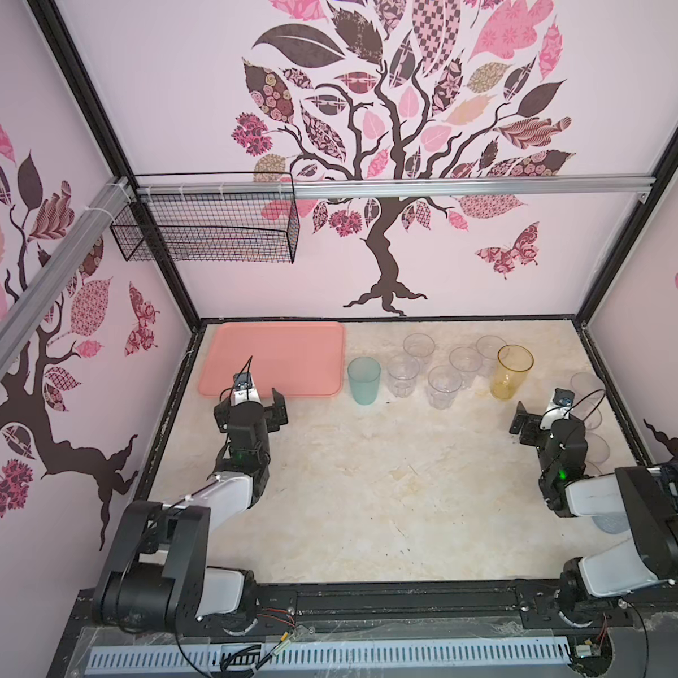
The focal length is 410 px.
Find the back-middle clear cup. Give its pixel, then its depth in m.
(466, 360), 1.083 m
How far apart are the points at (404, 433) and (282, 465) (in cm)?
29.7
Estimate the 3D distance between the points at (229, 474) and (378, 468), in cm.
39.2
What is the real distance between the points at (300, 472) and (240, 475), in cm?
29.9
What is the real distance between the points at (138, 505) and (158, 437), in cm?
64.1
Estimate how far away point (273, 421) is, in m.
0.832
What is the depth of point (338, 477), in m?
0.927
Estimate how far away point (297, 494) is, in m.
0.904
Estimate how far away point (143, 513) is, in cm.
46.2
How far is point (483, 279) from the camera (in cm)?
118.5
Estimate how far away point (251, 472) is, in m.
0.666
